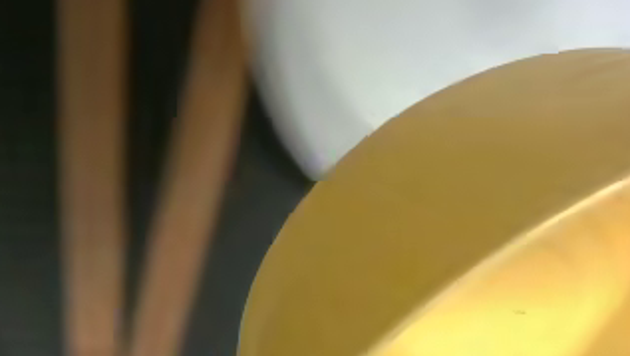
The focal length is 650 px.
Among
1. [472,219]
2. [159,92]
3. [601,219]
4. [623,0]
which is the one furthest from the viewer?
[623,0]

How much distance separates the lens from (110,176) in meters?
0.214

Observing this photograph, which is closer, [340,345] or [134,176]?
[340,345]

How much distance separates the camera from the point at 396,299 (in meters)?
0.070

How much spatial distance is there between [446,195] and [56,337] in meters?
0.182

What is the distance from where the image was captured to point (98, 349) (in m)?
0.218

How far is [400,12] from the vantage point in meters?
0.227

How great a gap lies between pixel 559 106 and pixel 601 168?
0.019m

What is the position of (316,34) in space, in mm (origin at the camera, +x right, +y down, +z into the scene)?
(0, -48, 222)

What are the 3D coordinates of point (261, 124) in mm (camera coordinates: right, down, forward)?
(-19, -18, 223)

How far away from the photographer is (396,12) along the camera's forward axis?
0.227 m

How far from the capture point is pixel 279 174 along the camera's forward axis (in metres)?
0.227

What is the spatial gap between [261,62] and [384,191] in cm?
13.9

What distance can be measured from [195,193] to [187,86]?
0.036 m

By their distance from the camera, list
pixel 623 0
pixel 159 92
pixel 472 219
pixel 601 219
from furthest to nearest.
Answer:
pixel 623 0 > pixel 159 92 > pixel 601 219 > pixel 472 219

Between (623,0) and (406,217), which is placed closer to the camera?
(406,217)

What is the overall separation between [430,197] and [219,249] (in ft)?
0.505

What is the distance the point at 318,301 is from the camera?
82mm

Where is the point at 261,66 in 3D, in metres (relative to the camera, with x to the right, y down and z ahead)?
(-0.019, -0.037, 0.220)

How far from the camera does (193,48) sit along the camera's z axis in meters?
0.215

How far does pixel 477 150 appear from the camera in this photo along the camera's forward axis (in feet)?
0.276
